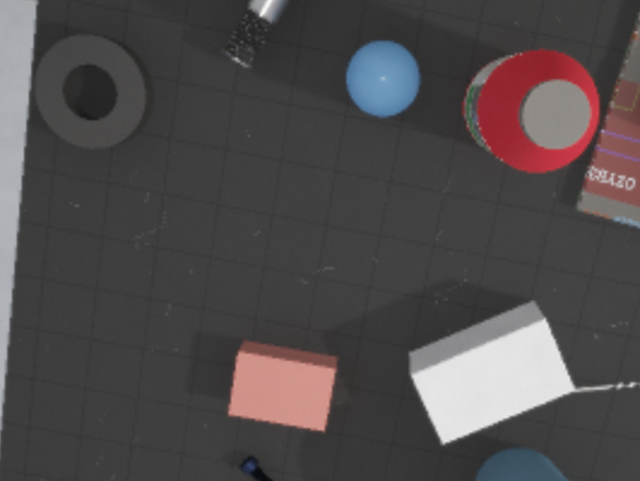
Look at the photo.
Query: please estimate depth for the ball at x=383, y=78
Give it in m. Format: JSON
Result: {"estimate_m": 0.501}
Query: Tell me the distance from the viewpoint to the bottle at x=535, y=111. Give it in m. Format: JSON
Result: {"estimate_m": 0.387}
Query: What is the direct line distance between the bottle at x=535, y=111 and the ball at x=383, y=78? Give it in m. Format: JSON
Result: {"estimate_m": 0.133}
Query: Estimate depth: the box at x=489, y=371. Give it in m. Format: JSON
Result: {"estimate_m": 0.520}
